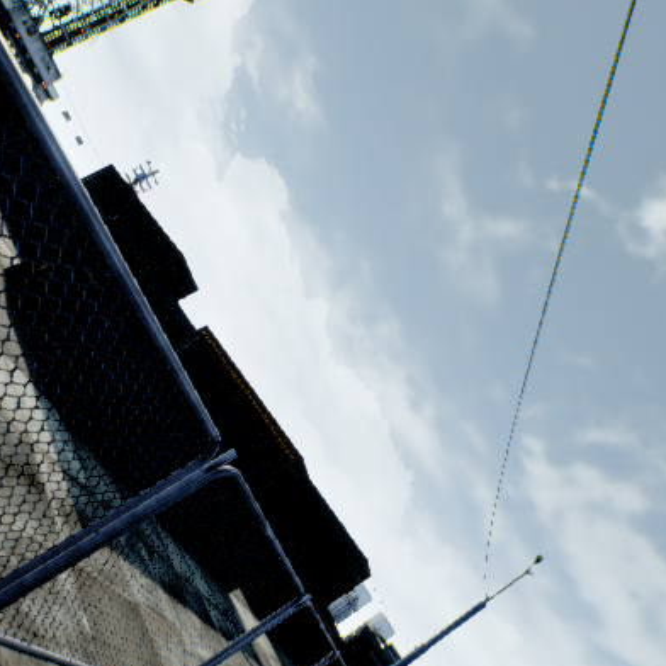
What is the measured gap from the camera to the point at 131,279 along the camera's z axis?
233 centimetres

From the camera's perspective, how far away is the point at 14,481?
5663mm

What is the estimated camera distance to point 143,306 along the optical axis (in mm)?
2450

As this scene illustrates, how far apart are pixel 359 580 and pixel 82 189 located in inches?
1201

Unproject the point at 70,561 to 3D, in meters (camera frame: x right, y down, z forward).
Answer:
(-1.76, 1.53, 3.32)

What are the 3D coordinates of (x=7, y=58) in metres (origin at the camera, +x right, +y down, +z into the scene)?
(-1.01, -0.84, 1.60)

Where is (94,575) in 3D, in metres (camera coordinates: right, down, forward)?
(-3.08, 3.12, 6.44)

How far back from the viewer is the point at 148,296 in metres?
11.2

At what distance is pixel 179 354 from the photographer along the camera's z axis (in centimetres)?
1017

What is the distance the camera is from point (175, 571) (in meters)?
11.6

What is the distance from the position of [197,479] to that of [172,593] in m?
8.05

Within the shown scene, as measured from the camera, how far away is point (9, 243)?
15614 mm

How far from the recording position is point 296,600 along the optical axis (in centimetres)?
634

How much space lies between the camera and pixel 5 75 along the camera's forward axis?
1625 millimetres
